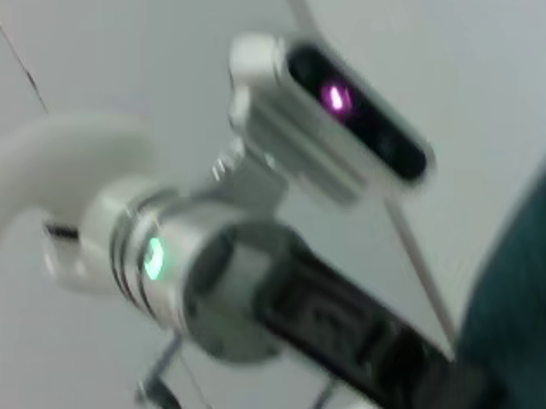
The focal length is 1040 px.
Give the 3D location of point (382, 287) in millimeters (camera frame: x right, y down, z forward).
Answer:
(152, 115, 1442)

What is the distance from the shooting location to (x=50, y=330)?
1.43 m

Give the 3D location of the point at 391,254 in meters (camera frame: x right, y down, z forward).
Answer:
(0.163, 0.069, 1.431)

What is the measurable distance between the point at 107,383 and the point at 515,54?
79.6cm

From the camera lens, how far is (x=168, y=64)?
1.36 metres

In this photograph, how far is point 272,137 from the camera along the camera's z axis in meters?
0.44

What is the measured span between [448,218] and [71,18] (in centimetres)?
53.1

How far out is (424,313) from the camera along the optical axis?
1459 mm

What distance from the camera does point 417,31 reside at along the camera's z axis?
1.07 m

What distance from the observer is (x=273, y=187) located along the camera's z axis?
1.502ft

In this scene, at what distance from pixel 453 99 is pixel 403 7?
0.11m

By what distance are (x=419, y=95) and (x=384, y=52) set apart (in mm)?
68

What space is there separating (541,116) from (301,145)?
0.54 m

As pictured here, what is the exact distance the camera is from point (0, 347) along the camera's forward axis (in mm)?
1426

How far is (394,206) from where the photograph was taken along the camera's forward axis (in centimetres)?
139.4

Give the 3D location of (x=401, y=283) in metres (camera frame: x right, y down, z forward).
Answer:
(0.179, 0.110, 1.442)

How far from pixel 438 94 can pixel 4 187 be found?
673 millimetres

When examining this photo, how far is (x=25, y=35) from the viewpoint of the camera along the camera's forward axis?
1342 mm
